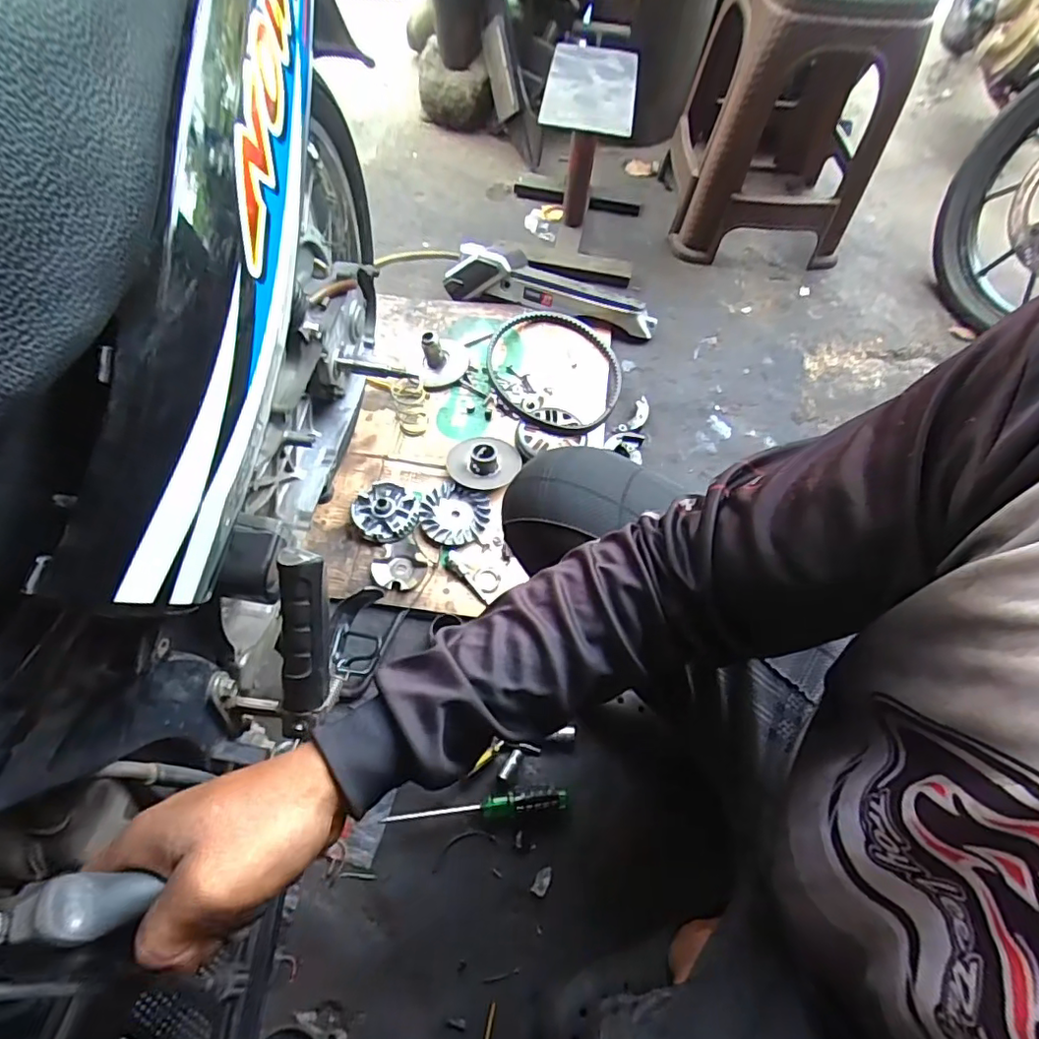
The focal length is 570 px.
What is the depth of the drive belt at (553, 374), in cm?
101.2
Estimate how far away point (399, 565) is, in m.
0.835
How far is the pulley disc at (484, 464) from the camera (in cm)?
92.4
